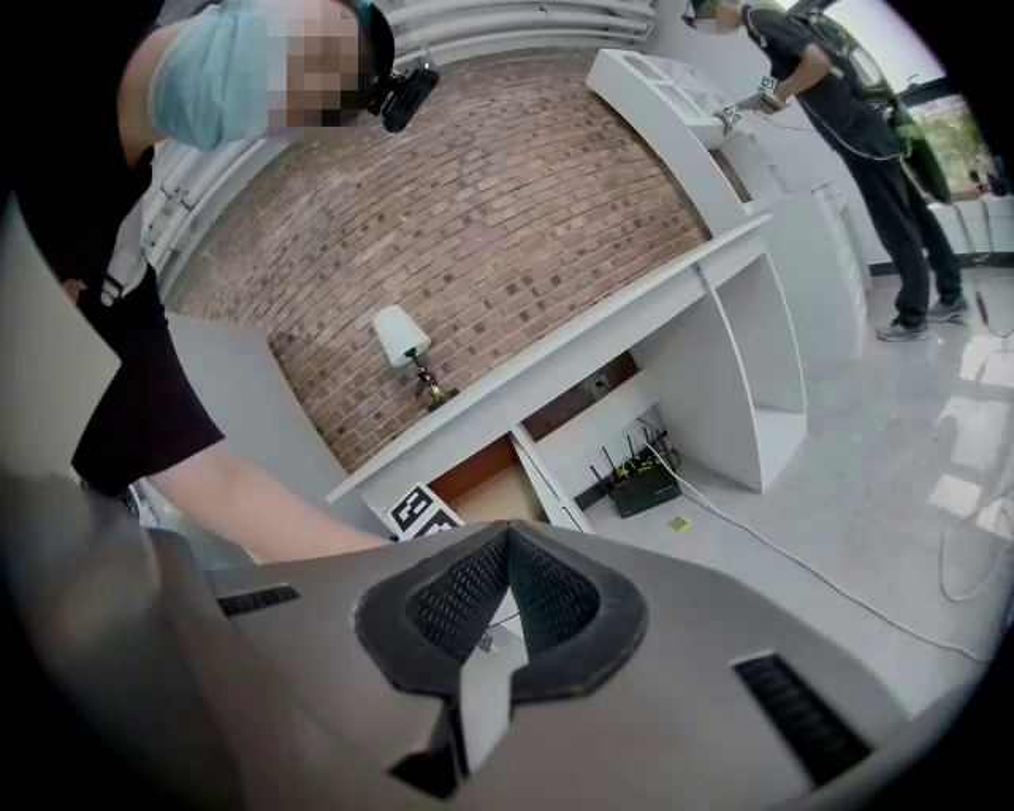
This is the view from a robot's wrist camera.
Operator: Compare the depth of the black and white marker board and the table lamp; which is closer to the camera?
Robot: Going with the black and white marker board.
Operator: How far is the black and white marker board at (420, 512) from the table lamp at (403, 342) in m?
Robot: Around 0.641 m, point to point.
